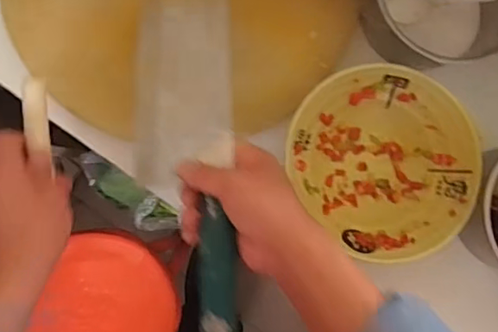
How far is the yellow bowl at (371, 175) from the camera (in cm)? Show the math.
Opposite edges: (383, 63), (383, 264)
True span ≈ 21.1 cm
Apparent span = 264 − 63 = 201 px
Focal length ≈ 530 px
Distance = focal length × true span ÷ apparent span = 530 × 21.1 ÷ 201 = 55.6 cm
